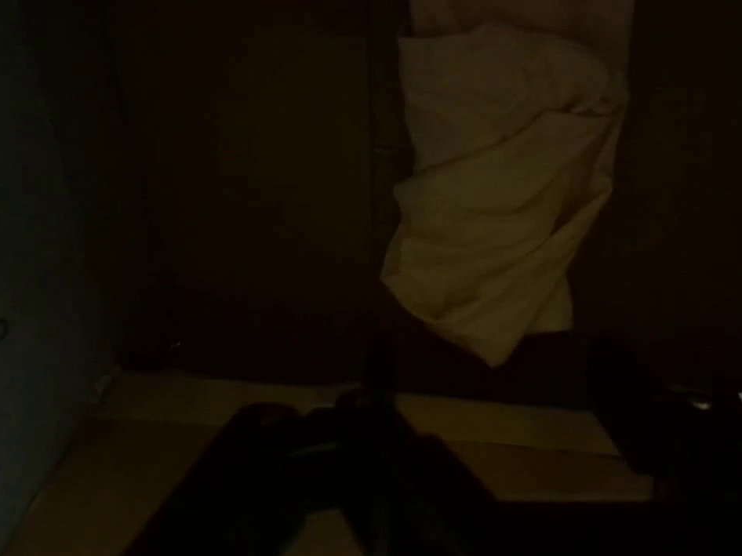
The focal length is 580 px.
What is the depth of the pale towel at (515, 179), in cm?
33.1
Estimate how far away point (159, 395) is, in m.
0.364
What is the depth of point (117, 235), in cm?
36.9
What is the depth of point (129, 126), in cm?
37.0
